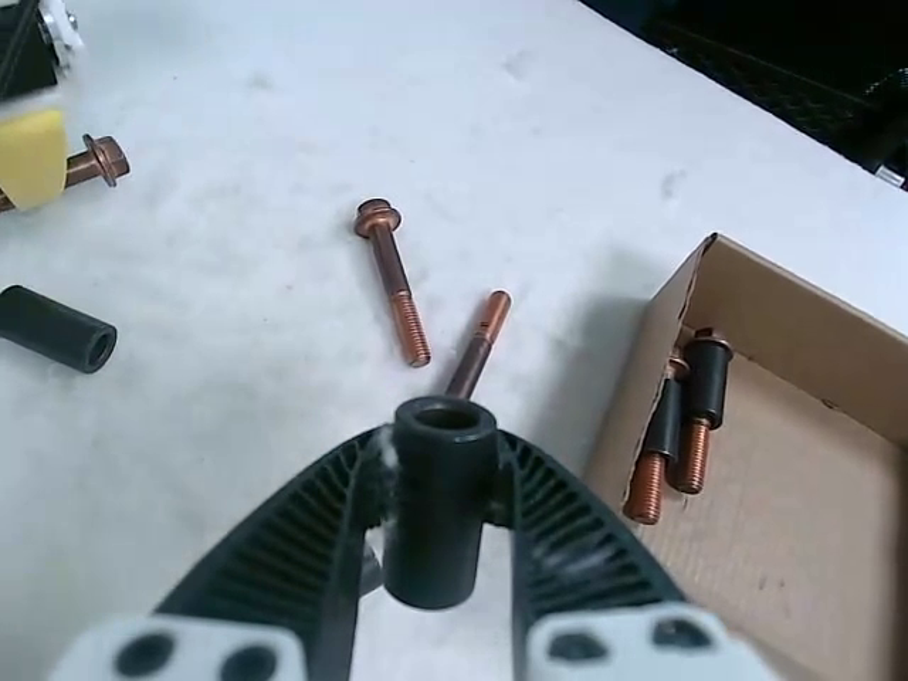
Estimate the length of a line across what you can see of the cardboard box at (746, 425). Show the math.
Real size ~ 14.7 cm
Edges: (746, 250), (746, 634)
Apparent size = 634 - 250 = 384 px
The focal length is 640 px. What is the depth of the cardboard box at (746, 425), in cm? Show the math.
Distance from the camera = focal length * real size / apparent size = 640 * 14.7 / 384 = 24.5 cm
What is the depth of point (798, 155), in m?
0.406
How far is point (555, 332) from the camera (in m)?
0.281
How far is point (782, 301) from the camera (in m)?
0.270
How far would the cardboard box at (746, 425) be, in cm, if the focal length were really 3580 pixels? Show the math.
Distance from the camera = focal length * real size / apparent size = 3580 * 14.7 / 384 = 137.0 cm
